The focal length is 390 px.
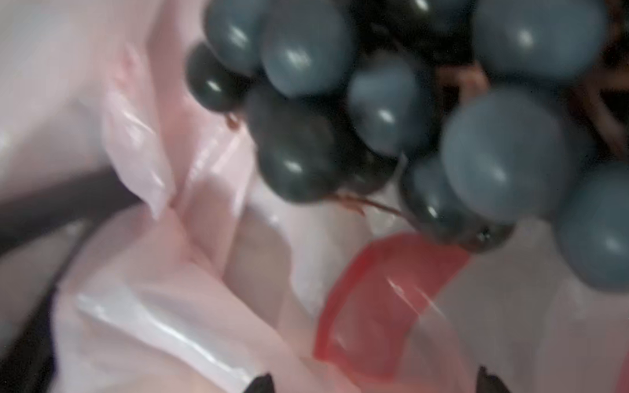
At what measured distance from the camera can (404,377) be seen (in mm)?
120

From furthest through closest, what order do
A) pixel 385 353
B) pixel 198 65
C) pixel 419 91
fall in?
1. pixel 385 353
2. pixel 198 65
3. pixel 419 91

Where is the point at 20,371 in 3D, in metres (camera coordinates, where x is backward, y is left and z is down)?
(-0.109, 0.070, 0.039)

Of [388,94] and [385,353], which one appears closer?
[388,94]

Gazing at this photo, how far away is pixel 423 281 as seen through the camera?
0.115 metres

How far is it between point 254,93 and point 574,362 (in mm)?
110

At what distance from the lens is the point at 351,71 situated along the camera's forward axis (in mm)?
80

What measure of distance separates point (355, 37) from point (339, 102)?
13 millimetres

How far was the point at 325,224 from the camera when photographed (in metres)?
0.122

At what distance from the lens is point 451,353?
0.377 ft

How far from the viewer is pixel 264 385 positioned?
0.091 meters

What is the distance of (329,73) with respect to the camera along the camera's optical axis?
0.078 meters

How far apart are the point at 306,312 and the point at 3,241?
0.257 ft

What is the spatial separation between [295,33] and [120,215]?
79mm

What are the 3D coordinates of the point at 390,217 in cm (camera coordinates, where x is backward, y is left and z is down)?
(-11.6, -2.4, 0.6)

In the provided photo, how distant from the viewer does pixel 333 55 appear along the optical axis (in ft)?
0.252

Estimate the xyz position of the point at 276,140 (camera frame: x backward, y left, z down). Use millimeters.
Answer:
(-84, 7, -11)

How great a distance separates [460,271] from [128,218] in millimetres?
99

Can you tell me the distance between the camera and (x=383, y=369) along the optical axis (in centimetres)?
12.2

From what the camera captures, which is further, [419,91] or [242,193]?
[242,193]

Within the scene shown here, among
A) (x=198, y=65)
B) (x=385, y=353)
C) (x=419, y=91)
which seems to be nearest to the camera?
(x=419, y=91)

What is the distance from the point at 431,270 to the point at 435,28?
0.067 metres
